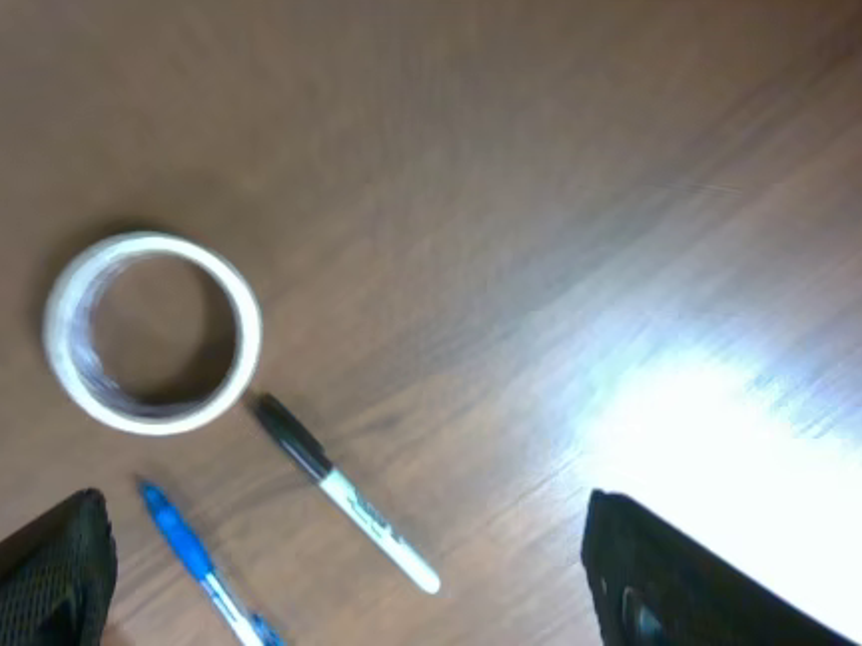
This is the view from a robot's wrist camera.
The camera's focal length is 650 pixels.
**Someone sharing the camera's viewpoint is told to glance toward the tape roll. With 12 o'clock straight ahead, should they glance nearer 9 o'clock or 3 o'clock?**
9 o'clock.

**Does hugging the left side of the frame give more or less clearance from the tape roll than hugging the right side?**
Less.

